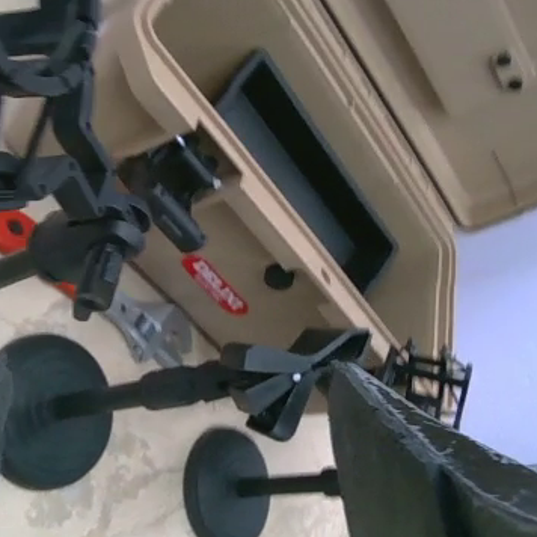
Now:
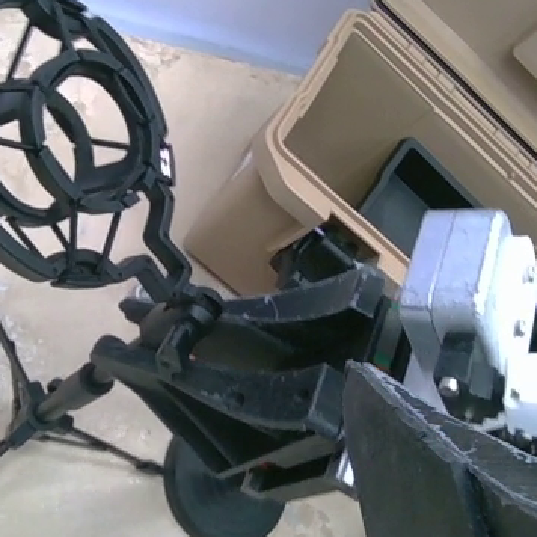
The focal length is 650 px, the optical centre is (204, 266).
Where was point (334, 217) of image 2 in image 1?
[201, 128]
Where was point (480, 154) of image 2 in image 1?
[327, 77]
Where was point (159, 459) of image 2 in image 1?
out of view
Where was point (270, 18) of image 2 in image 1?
out of view
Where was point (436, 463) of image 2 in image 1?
on the gripper
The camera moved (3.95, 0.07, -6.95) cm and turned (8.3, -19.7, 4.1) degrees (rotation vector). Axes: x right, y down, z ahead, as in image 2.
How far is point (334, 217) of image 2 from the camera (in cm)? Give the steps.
Same point in image 1: (201, 128)
Lens distortion: small
Corrected for the turn = (201, 128) rotated by (-8.3, 19.7, -4.1) degrees = (424, 212)
Shift in x = 424 - 334 = 90 px
Pixels from centre = 424 - 204 = 220 px
Depth = (focal length × move right - pixels from centre × move ahead) / shift = (650 × 3.95 - 220 × (-6.95)) / 90 = (2567.5 - (-1529)) / 90 = 4096.5 / 90 = 45.5 cm
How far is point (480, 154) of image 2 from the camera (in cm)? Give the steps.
Same point in image 1: (327, 77)
Lens distortion: small
Corrected for the turn = (327, 77) rotated by (-8.3, 19.7, -4.1) degrees = (564, 141)
Shift in x = 564 - 480 = 84 px
Pixels from centre = 564 - 204 = 360 px
Depth = (focal length × move right - pixels from centre × move ahead) / shift = (650 × 3.95 - 360 × (-6.95)) / 84 = (2567.5 - (-2502)) / 84 = 5069.5 / 84 = 60.4 cm
